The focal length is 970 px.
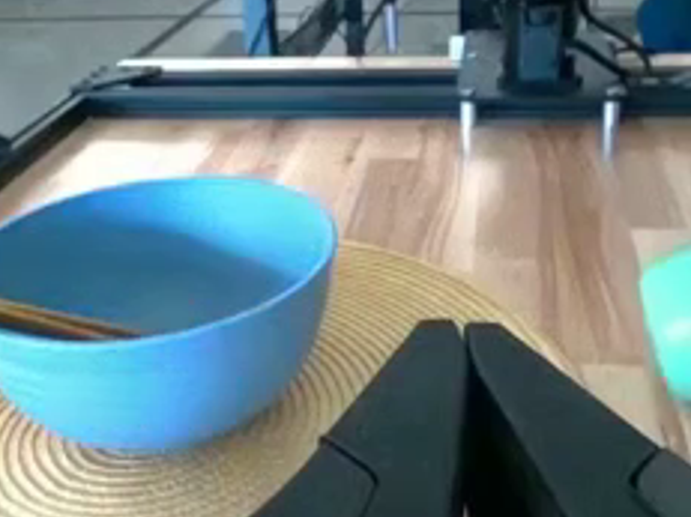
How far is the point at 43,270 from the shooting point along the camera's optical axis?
441 millimetres

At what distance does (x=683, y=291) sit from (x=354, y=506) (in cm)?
34.9

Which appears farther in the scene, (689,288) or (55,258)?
(55,258)

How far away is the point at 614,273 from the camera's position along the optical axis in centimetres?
52.7

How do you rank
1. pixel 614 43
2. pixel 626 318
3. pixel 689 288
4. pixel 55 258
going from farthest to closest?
1. pixel 614 43
2. pixel 626 318
3. pixel 55 258
4. pixel 689 288

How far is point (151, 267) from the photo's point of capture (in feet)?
1.55

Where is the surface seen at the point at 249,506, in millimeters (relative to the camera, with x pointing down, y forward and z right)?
(92, 369, -35)

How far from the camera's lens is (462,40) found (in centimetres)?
89.7

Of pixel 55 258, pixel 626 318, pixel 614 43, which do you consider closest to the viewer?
pixel 55 258

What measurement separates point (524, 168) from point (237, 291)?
0.927ft

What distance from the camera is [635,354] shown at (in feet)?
1.49

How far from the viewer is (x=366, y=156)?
71.6cm

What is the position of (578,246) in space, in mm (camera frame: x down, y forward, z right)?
(-7, 560, 137)

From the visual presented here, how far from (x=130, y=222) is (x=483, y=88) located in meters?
0.39

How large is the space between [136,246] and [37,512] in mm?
141

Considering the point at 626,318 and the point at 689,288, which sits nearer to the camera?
the point at 689,288

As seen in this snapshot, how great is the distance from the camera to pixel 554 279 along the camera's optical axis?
52.7cm

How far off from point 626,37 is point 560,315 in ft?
1.32

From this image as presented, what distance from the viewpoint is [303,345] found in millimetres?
398

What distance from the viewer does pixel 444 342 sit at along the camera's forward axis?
0.10 metres

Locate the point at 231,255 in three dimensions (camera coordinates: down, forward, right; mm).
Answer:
(-2, 472, -54)

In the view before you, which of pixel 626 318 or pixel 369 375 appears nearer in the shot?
pixel 369 375
